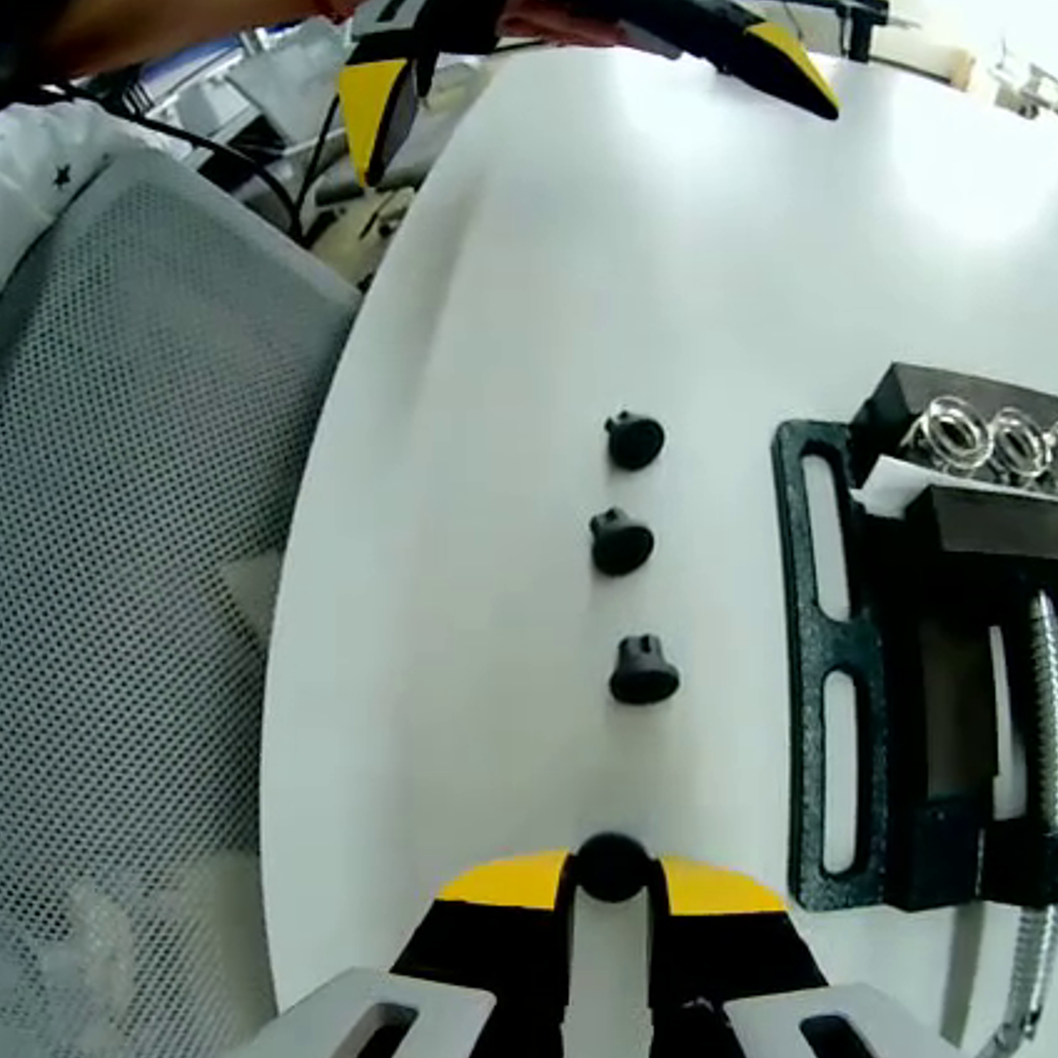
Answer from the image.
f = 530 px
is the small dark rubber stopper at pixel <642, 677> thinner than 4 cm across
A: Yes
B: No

A

